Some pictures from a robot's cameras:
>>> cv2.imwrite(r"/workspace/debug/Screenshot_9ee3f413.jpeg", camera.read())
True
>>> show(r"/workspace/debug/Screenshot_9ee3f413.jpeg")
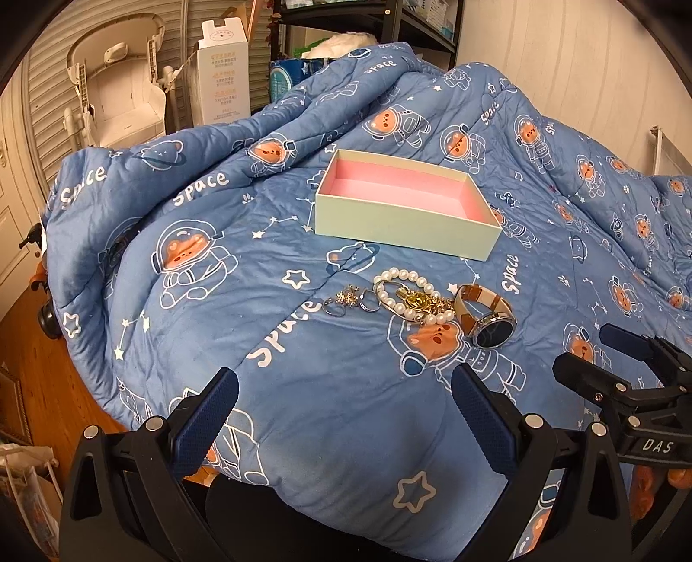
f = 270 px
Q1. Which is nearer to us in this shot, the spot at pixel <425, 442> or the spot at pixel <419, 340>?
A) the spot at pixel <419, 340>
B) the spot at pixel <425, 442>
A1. B

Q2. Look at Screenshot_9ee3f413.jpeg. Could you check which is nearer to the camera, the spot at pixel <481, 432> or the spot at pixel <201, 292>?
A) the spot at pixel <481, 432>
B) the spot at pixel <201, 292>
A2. A

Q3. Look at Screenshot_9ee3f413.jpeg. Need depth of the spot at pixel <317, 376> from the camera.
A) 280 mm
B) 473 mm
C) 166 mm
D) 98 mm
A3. C

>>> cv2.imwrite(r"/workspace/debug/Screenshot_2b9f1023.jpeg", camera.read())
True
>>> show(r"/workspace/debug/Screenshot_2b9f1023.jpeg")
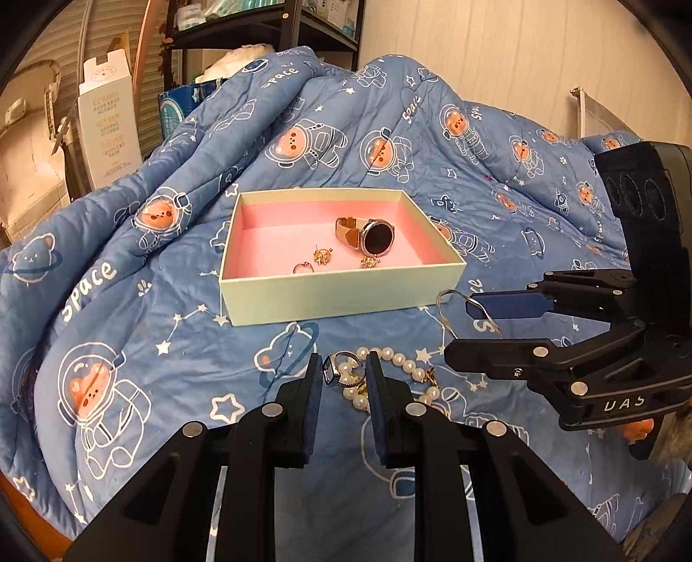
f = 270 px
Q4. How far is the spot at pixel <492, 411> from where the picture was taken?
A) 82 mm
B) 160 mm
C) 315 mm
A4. B

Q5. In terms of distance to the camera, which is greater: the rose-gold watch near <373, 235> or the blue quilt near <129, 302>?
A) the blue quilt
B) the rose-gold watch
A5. B

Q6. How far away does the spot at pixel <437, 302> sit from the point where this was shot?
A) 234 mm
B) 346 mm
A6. A

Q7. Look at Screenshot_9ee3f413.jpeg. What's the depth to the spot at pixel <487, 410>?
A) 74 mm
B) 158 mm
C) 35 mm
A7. A

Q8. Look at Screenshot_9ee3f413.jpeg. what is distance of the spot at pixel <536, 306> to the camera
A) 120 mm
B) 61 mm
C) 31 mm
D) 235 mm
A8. D

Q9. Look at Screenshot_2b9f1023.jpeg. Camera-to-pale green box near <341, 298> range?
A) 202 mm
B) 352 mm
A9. A

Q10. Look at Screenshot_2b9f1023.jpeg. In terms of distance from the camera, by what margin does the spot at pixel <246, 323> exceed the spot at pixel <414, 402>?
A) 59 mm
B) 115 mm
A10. B

